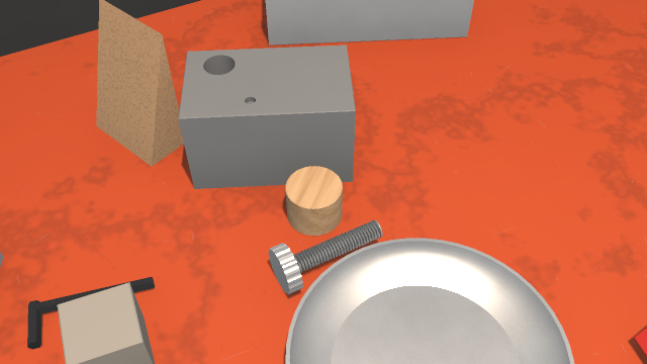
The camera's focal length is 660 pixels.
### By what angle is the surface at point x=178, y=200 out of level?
about 0°

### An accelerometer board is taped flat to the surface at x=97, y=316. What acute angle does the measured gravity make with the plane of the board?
about 90°

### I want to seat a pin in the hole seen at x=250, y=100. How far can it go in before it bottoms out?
about 0.4 cm

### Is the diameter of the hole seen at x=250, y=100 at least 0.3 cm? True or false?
true

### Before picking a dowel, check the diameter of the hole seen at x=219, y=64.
about 2.1 cm

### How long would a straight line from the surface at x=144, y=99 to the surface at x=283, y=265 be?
about 15.6 cm

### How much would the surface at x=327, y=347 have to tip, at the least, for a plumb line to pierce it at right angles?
about 20°

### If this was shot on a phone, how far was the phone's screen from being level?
about 42°

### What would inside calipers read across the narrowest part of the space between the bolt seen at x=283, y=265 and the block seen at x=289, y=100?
about 4.8 cm

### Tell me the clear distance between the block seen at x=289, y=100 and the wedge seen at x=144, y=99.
about 0.9 cm

